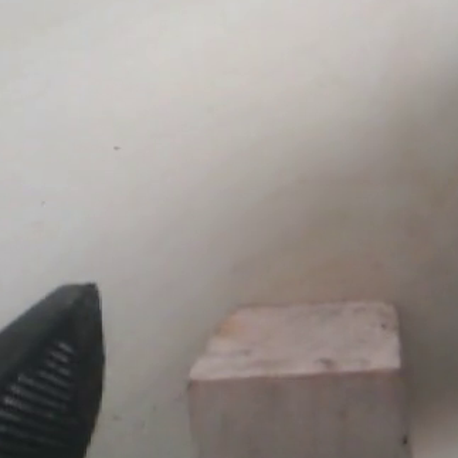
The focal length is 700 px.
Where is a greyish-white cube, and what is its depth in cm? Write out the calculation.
Position in the image: (297, 390)
Opposite edges: (191, 422), (406, 412)
Size in the image = √((406 - 191)² + (422 - 412)²) = 215 px
Actual size ≈ 3.8 cm
Distance = focal length · actual size / size in the image = 700 · 3.8 / 215 = 12.4 cm
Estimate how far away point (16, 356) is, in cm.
9.0
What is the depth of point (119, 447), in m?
0.171
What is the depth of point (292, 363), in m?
0.127
